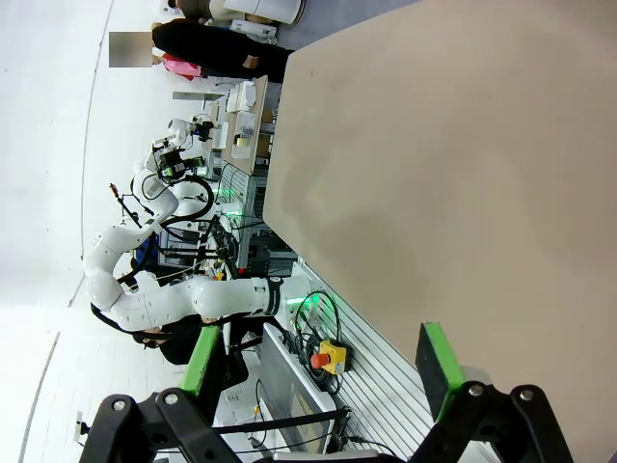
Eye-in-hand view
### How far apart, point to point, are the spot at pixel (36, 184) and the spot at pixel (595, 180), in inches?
roughly 234.0 inches

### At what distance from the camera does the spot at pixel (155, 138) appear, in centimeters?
Its depth is about 470.7 centimeters.

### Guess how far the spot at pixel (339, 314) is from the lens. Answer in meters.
The depth is 0.989 meters.

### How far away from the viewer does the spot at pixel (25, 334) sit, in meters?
3.022 meters or so.

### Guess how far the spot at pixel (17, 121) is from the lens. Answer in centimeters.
Approximately 376.4 centimeters.

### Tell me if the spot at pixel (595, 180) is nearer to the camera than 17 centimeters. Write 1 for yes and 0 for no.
0

